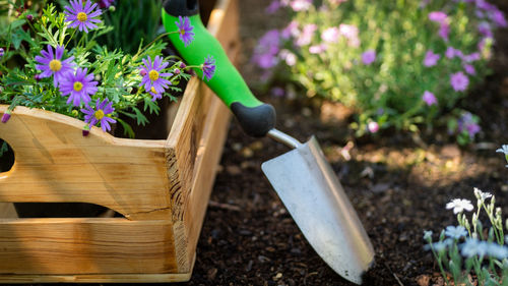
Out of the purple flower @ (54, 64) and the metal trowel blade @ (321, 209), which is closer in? the purple flower
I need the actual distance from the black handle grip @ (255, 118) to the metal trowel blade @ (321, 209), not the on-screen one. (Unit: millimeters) 117 mm
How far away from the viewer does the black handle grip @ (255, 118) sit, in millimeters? 875 mm
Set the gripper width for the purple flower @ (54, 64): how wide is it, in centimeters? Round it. 4 cm
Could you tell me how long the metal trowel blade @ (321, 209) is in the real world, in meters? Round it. 0.16 m
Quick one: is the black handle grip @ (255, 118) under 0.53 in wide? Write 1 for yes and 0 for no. 0
